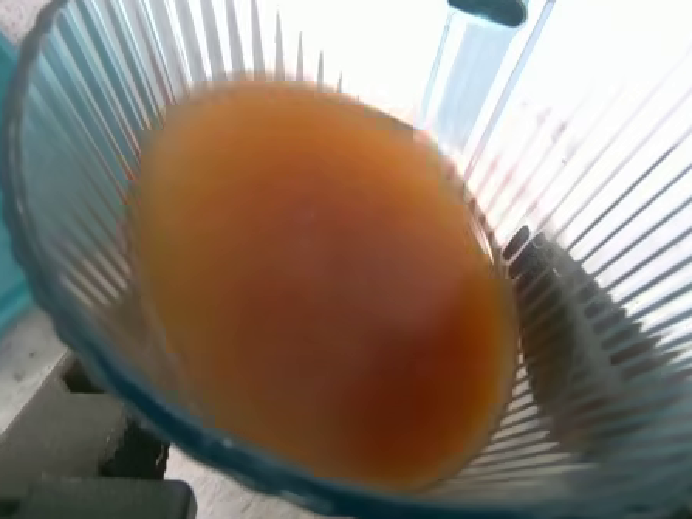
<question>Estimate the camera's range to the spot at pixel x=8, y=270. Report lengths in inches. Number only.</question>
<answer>10.4</answer>
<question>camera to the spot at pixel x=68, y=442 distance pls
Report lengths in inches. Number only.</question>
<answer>2.7</answer>
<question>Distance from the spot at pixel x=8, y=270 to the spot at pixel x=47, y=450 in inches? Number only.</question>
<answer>9.7</answer>
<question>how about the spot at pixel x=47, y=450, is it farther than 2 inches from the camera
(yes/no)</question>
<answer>yes</answer>
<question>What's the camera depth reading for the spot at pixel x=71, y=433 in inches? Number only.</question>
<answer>2.8</answer>
